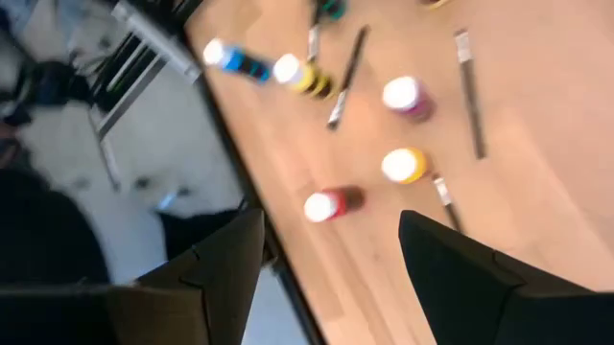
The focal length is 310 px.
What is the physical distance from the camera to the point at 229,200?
503 mm

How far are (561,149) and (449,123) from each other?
0.342ft

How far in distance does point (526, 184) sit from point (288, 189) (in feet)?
0.933

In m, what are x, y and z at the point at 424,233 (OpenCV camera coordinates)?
(0.033, 0.018, 0.087)

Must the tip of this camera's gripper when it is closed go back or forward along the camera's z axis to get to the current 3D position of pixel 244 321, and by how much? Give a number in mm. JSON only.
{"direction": "back", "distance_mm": 24}

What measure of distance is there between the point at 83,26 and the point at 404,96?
8.997 ft

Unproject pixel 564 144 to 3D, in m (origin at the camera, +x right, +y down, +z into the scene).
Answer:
(0.248, -0.025, 0.295)

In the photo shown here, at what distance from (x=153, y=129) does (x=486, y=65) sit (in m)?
0.558

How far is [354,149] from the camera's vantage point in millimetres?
399

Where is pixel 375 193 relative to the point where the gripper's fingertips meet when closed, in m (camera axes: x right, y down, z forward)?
(0.076, 0.009, 0.277)

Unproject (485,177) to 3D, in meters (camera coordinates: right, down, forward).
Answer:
(0.191, 0.008, 0.328)

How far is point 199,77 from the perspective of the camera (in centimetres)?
53.4

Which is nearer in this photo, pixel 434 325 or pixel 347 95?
pixel 434 325

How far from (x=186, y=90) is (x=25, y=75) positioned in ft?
0.916

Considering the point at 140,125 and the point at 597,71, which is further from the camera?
the point at 140,125

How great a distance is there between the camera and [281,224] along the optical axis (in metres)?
0.459

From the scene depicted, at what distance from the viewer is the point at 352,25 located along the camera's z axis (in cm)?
39.7

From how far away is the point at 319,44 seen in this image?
0.421 metres

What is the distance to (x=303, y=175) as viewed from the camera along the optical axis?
1.436 ft

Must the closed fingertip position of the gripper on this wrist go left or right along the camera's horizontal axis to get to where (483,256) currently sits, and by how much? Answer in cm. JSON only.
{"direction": "right", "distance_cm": 3.0}

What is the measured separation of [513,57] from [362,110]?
0.166m

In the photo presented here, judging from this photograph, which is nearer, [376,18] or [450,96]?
[450,96]

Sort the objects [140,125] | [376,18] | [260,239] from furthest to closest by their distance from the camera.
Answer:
[140,125]
[376,18]
[260,239]

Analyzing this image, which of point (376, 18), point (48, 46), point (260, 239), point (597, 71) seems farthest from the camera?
point (48, 46)

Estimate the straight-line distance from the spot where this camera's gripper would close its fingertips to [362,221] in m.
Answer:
0.297

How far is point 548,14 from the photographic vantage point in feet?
0.980

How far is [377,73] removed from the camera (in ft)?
1.255
